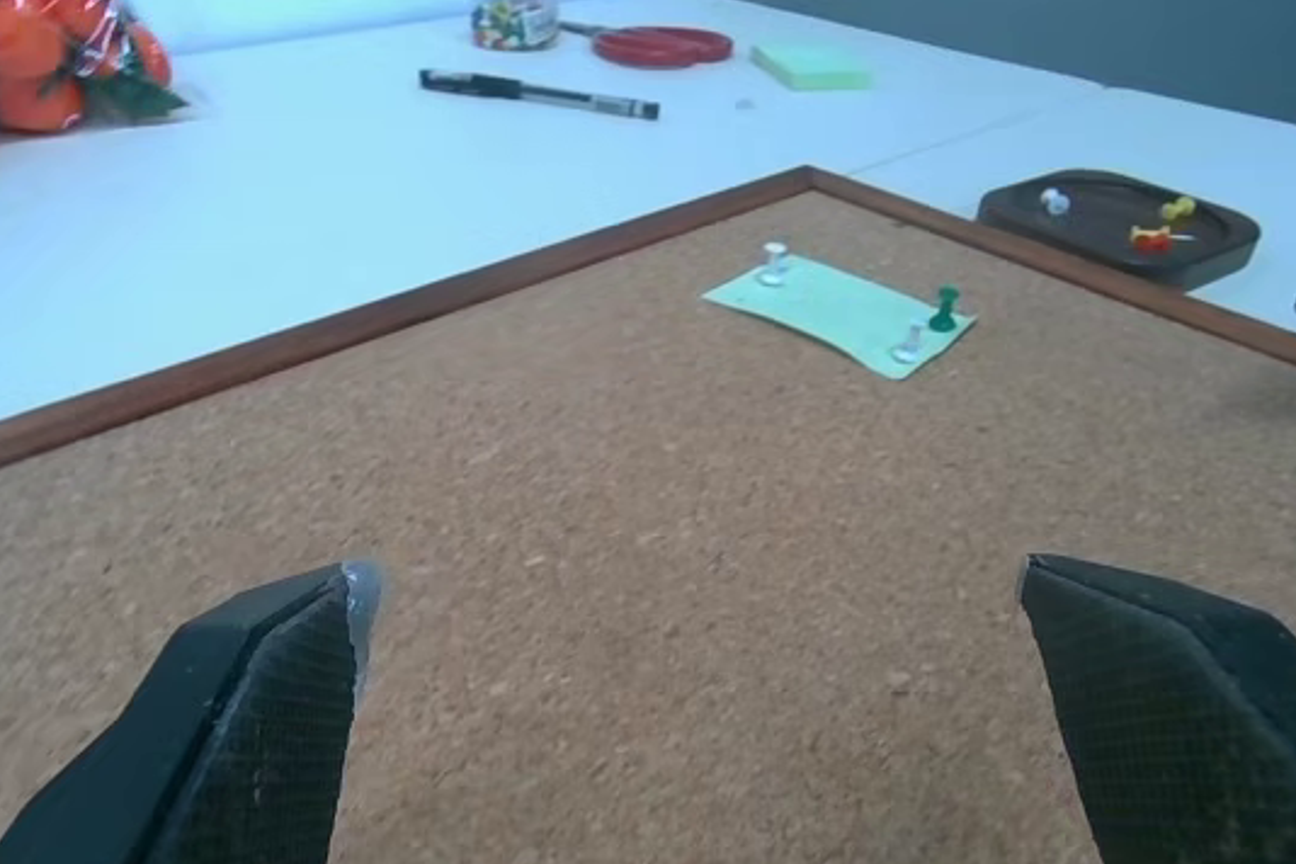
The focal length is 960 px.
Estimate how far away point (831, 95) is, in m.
0.57
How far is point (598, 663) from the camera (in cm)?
18.1
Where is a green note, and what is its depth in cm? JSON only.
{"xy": [843, 309], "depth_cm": 30.3}
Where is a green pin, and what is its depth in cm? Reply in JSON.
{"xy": [945, 321], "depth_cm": 29.3}
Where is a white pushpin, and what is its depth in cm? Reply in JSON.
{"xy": [772, 273], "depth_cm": 32.4}
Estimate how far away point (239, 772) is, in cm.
6.9
